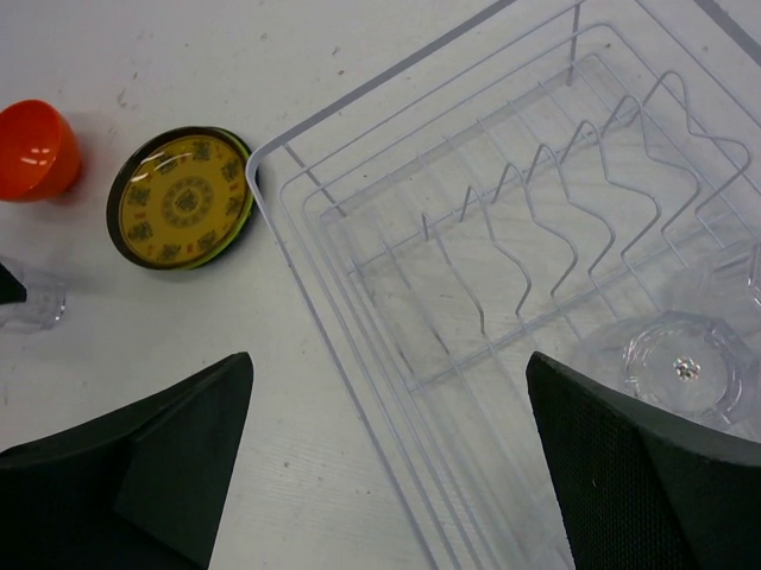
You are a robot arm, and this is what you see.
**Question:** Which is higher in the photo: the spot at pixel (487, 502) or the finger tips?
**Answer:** the finger tips

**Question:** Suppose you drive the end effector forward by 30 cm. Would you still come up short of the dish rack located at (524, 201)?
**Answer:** no

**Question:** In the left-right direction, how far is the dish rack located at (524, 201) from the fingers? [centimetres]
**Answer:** 11.4 cm right

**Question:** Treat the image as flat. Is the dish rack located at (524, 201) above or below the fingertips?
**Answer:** above

